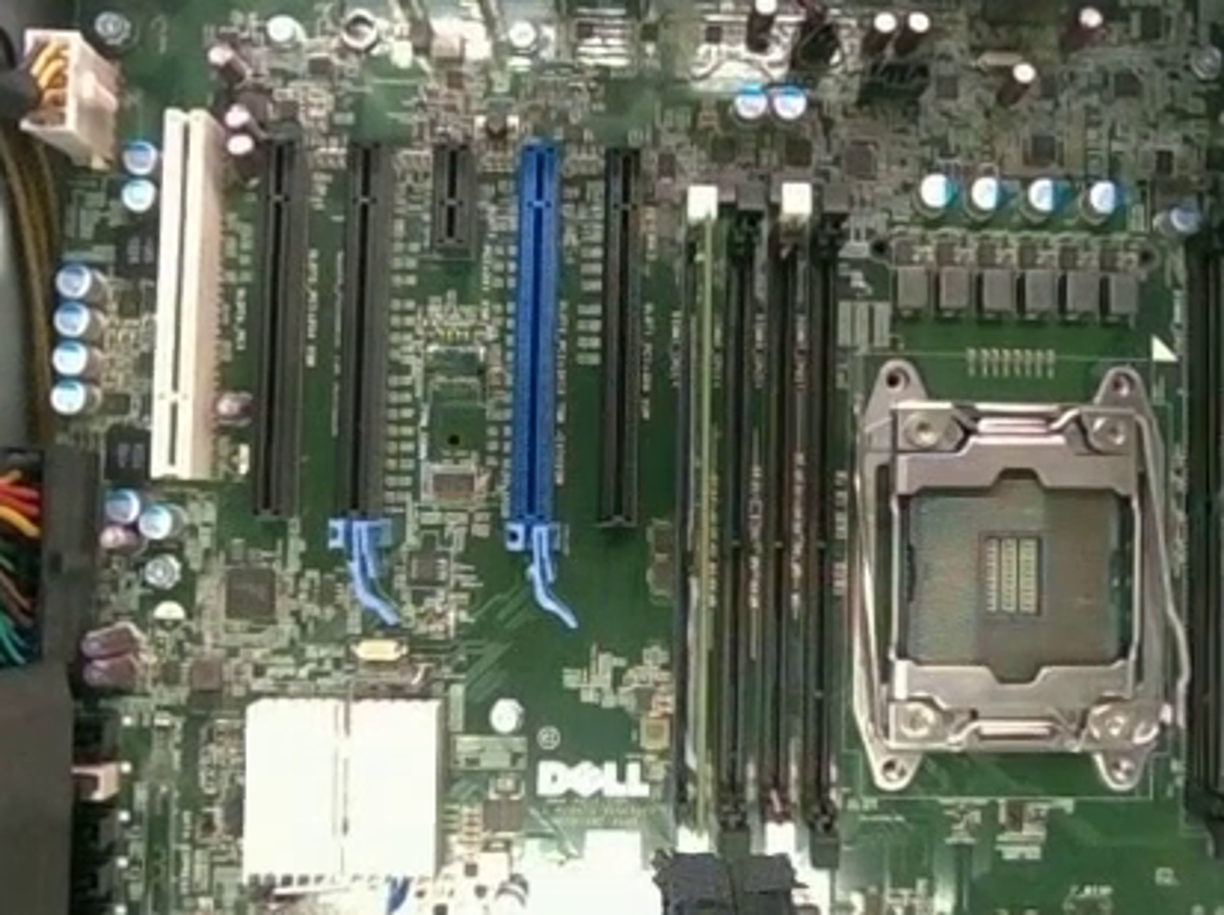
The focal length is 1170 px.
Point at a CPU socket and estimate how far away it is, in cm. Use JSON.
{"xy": [1012, 570], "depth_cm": 28.2}
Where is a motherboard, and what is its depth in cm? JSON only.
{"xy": [763, 413], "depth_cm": 28.3}
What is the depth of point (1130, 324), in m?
0.287
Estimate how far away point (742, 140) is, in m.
0.287
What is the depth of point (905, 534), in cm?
28.0
